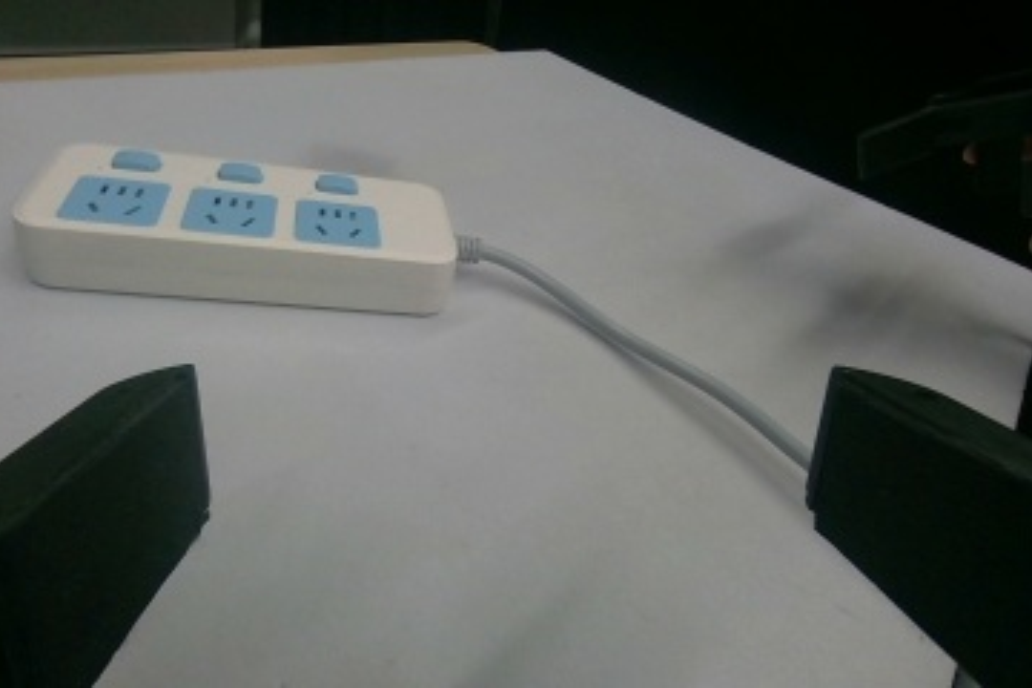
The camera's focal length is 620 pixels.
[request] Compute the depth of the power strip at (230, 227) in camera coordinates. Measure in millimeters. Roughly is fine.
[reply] 237
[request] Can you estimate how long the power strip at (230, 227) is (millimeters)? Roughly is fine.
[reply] 164
